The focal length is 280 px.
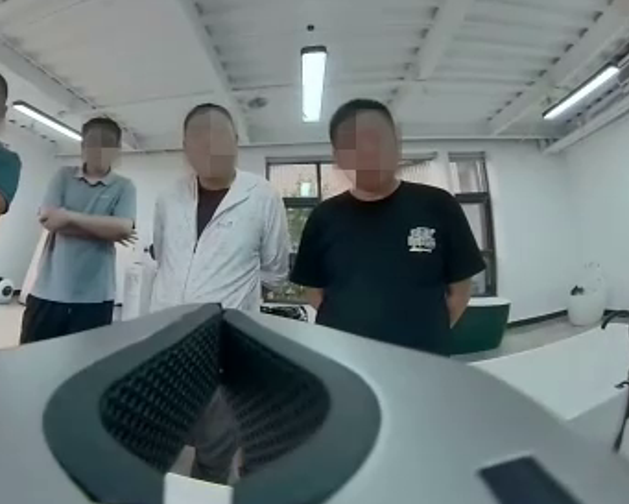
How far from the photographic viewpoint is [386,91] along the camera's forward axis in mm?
2645

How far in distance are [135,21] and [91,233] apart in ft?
5.313

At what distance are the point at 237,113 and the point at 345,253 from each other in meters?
2.471

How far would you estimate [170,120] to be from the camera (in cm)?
280.0

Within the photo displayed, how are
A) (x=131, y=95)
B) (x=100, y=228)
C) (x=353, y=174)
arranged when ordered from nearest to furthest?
1. (x=353, y=174)
2. (x=100, y=228)
3. (x=131, y=95)

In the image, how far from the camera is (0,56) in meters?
0.908

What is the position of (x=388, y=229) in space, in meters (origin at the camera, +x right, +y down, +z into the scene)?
(0.192, -0.053, 0.751)

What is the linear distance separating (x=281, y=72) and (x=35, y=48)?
2280 millimetres

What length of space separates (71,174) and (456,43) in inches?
113.78

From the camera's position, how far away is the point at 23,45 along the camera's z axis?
1.004m

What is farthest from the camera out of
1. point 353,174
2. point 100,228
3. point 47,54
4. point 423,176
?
point 423,176

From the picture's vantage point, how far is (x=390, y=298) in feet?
2.434

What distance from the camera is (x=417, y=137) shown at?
11.794ft

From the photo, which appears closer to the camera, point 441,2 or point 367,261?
point 367,261

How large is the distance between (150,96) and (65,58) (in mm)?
983

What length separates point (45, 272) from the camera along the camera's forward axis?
861 mm

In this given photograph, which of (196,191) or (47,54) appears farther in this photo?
(47,54)

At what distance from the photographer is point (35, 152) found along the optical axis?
2.617 meters

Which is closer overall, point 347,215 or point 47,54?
point 347,215

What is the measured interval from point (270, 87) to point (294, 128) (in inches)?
39.82

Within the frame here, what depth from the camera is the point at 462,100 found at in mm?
2843

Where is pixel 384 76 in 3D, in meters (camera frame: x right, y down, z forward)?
(0.762, -1.595, 2.367)

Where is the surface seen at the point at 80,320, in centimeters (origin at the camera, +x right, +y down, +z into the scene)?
(-95.0, 36.1, 94.0)
